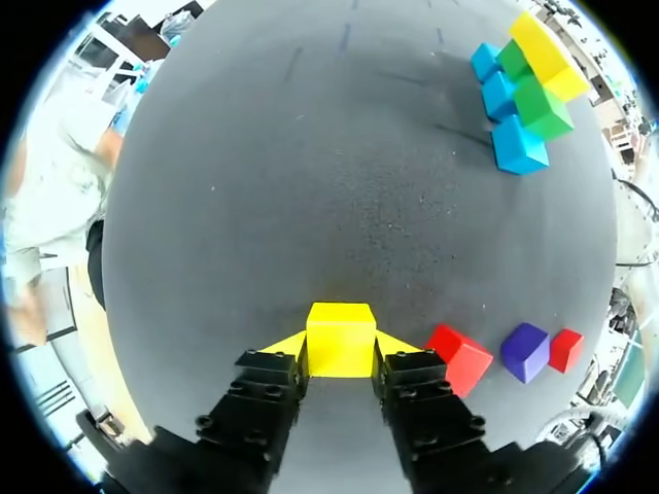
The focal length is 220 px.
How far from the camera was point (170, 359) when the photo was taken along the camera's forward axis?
0.120 meters

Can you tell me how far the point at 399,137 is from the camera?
4.45 inches

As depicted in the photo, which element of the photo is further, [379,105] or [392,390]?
[379,105]

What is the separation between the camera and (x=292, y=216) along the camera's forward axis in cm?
11.6

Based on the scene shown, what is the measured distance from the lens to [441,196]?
4.50 inches

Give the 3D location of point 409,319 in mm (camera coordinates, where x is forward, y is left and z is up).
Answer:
(118, -41, -40)

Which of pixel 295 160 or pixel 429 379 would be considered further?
pixel 295 160

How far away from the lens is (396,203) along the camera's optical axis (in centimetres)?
11.5

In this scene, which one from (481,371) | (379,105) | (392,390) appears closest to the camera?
(392,390)

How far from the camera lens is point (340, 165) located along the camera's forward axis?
11.4cm

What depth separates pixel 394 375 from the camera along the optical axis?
2.58 inches

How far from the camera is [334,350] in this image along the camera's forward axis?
0.089m

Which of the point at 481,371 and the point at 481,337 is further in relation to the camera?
the point at 481,337

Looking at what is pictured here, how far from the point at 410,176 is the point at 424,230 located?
0.104ft

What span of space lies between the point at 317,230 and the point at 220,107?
0.117 metres

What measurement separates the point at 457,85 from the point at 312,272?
0.173 m

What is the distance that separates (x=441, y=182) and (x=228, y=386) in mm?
199

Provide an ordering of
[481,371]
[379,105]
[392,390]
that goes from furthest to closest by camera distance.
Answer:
[379,105], [481,371], [392,390]

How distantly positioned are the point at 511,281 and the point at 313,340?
0.445ft

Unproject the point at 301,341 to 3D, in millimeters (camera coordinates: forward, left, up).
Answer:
(90, 17, -40)

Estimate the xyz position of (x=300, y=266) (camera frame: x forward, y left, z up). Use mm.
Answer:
(117, 21, -8)

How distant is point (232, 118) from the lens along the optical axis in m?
0.113

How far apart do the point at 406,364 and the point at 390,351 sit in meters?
0.012
